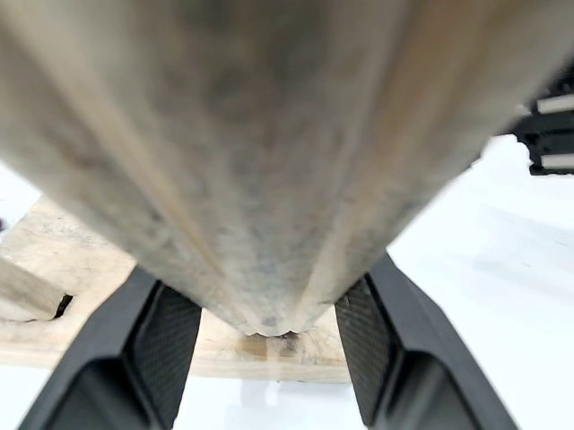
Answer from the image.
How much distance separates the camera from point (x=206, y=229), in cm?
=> Roughly 5.0 cm.
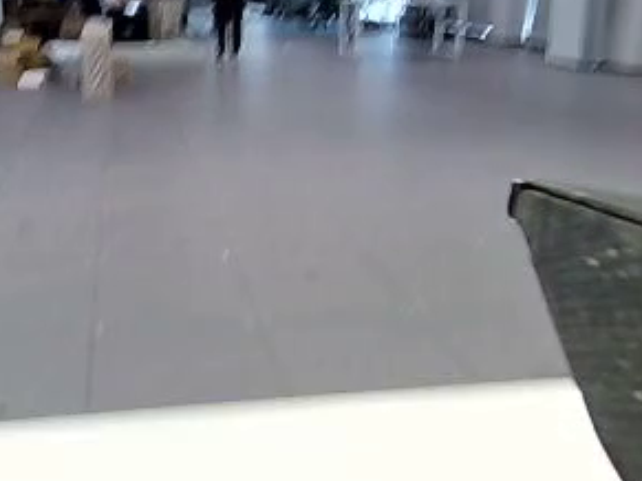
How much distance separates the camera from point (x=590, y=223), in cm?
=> Roughly 8.2 cm.
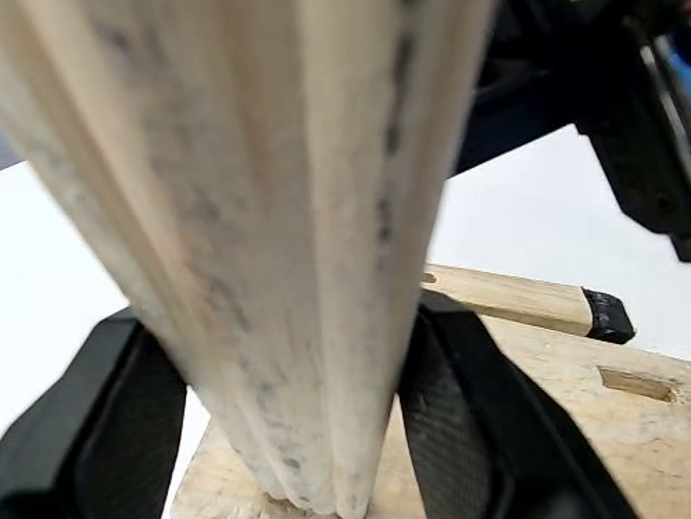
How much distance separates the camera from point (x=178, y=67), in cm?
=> Roughly 3.8 cm.
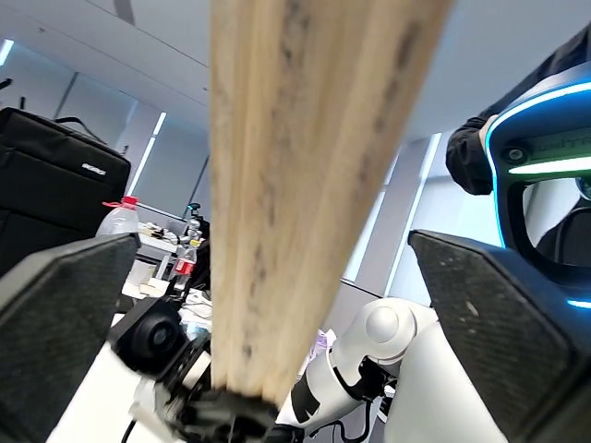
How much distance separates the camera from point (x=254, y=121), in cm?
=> Roughly 6.3 cm.
